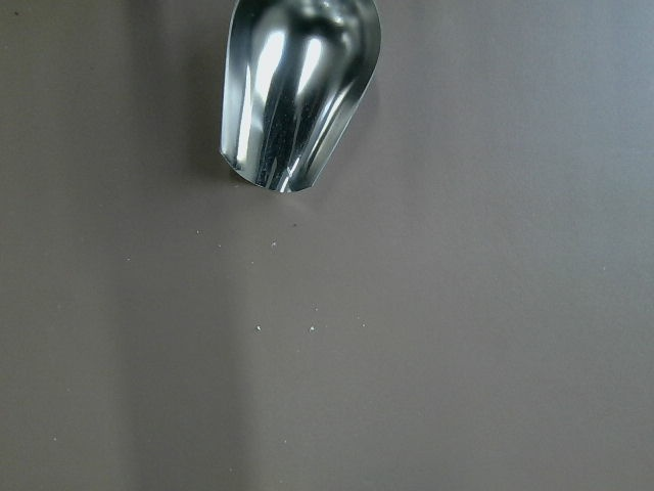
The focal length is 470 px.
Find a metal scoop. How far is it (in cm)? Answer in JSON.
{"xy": [291, 92], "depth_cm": 31.8}
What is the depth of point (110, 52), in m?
0.34
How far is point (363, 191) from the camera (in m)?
0.34
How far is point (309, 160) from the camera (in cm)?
32.4
